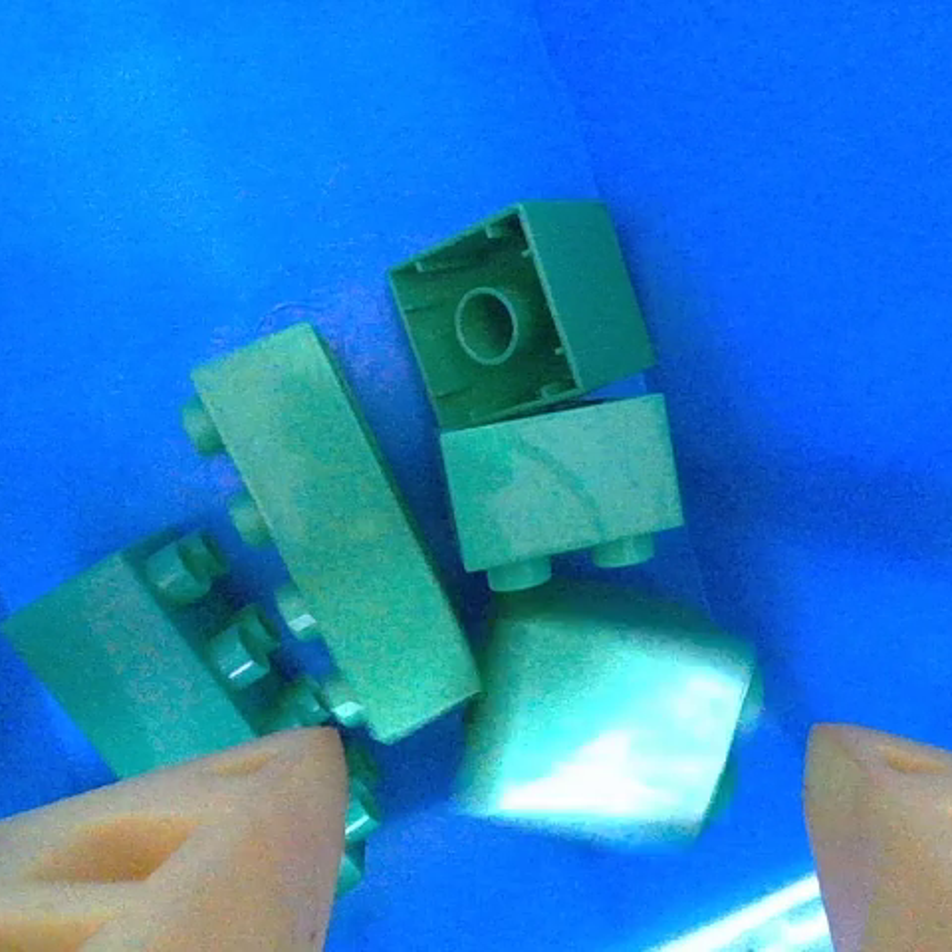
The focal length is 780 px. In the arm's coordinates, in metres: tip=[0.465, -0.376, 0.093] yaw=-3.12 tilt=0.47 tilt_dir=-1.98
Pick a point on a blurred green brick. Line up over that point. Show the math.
Blurred green brick: at (601, 724)
Going straight down, the gripper lands at: (535, 703)
Offset right in the image ≈ 0.010 m
Offset up in the image ≈ -0.004 m
Image right, in the arm's axes = (cos(yaw), sin(yaw)) = (cos(-3.12), sin(-3.12)) = (-1.000, -0.022)
Image up, in the arm's axes = (-sin(yaw), cos(yaw)) = (0.022, -1.000)
Move = offset right * image right + offset up * image up = 0.010 * (-1.000, -0.022) + (-0.004) * (0.022, -1.000) = (-0.010, 0.004) m
Target = tip + move = (0.465, -0.376) + (-0.010, 0.004) = (0.455, -0.372) m
Length of the move = sqrt((-0.010)^2 + 0.004^2) = 0.011 m
Already lined up (within 0.02 m)? 0.011 < 0.02, so yes
